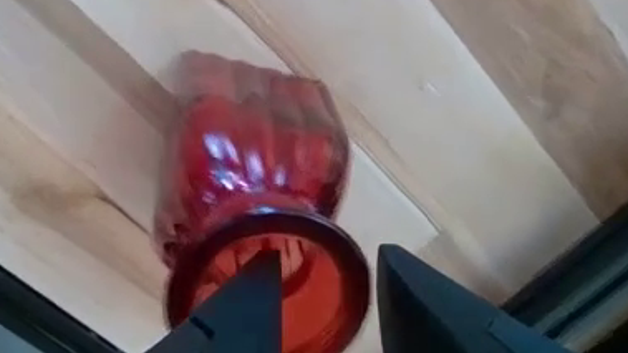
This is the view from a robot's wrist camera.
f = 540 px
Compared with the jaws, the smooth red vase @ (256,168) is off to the left.
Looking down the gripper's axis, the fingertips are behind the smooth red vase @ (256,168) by 0.9 inches.
